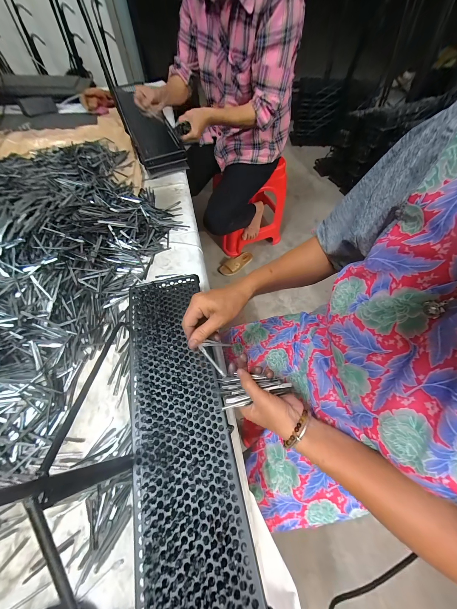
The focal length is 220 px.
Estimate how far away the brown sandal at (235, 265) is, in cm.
129.9
